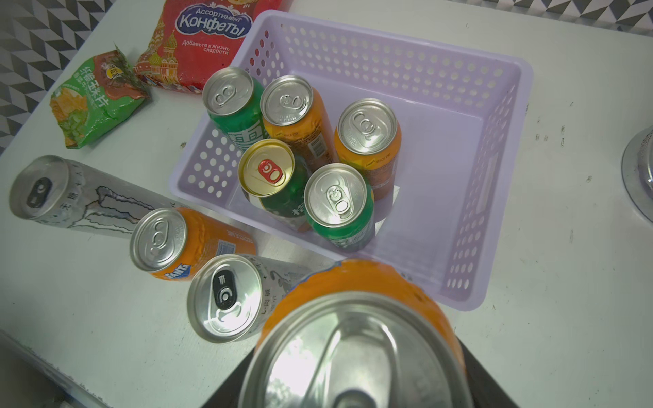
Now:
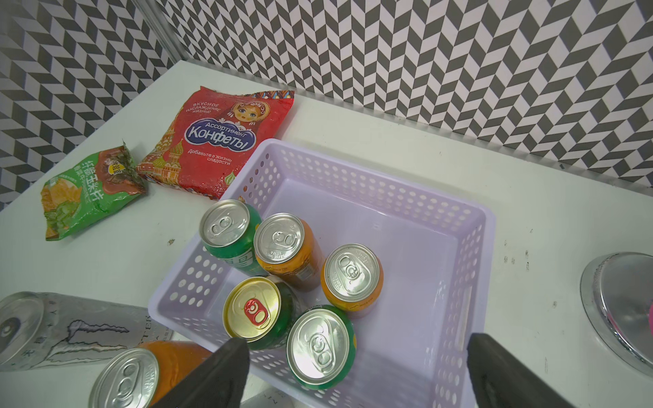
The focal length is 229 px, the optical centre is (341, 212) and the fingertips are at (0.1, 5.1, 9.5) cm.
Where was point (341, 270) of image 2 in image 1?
[355, 126]
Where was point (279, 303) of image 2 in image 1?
[293, 163]
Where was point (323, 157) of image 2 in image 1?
[329, 25]
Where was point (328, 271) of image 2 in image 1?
[341, 130]
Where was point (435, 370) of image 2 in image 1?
[454, 243]
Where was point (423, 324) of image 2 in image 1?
[442, 205]
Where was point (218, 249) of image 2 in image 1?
[224, 118]
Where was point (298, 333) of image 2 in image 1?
[315, 186]
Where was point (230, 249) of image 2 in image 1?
[237, 118]
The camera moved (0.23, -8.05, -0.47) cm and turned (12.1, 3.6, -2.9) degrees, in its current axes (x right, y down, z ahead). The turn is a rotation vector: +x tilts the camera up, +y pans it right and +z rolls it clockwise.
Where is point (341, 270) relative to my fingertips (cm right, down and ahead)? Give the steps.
Match in image 1: (355, 126)
Lens distortion: small, but non-square pixels can throw off triangulation
Depth by eye ≈ 22.6 cm
Right of the camera ≈ -0.1 cm
Down from the camera ≈ 5.3 cm
From the fingertips = (right, down, depth) - fingertips = (-0.1, 5.3, 22.6) - (0.1, 5.1, 9.5) = (-0.2, 0.2, 13.1) cm
Between the fingers? no
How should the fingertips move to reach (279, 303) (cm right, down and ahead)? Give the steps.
Match in image 1: (293, 163)
Lens distortion: small, but non-square pixels can throw off triangulation
Depth by eye ≈ 21.6 cm
Right of the camera ≈ -6.0 cm
Down from the camera ≈ 8.0 cm
From the fingertips = (right, down, depth) - fingertips = (-6.0, 8.0, 21.6) - (0.1, 5.1, 9.5) = (-6.1, 2.9, 12.1) cm
Between the fingers? no
